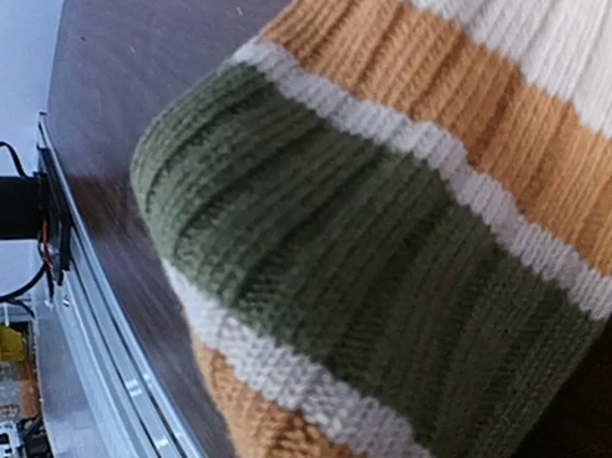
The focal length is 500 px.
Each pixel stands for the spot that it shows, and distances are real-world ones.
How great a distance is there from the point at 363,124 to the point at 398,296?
0.026 meters

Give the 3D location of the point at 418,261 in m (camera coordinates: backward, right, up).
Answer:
(-0.060, 0.014, -0.004)

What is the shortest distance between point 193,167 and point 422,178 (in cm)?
3.0

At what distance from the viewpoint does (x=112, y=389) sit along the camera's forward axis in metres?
0.289

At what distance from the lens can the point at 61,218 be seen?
37.9cm

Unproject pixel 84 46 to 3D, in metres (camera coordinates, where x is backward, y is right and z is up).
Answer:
(-0.363, -0.182, 0.147)

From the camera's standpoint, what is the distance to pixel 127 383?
264 mm

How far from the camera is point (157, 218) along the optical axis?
0.214 feet

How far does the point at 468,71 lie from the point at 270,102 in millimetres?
29

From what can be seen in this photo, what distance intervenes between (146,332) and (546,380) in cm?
20.3

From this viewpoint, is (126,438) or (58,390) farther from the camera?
(58,390)

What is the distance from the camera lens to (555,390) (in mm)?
61

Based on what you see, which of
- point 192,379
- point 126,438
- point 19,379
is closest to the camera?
point 192,379

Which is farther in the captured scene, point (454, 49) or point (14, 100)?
point (14, 100)

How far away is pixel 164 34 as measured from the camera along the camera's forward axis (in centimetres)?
20.6

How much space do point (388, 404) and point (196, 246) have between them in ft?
0.094

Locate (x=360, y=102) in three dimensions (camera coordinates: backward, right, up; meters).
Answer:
(-0.071, 0.008, 0.019)

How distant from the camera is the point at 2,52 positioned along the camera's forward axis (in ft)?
1.789

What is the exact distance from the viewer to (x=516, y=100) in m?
0.065

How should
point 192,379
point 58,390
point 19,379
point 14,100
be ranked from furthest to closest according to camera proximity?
point 19,379 → point 14,100 → point 58,390 → point 192,379

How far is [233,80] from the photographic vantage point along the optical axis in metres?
0.073

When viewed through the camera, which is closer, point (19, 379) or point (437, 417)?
point (437, 417)

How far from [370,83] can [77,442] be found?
516 millimetres
